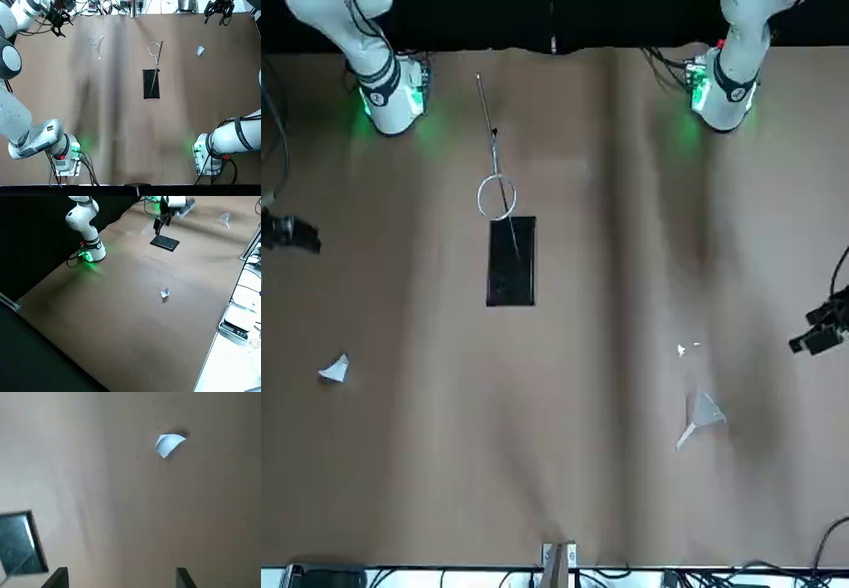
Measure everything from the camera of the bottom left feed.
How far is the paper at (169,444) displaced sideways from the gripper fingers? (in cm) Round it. About 10 centimetres to the right, I think.
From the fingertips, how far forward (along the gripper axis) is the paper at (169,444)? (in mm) 316 millimetres ahead.
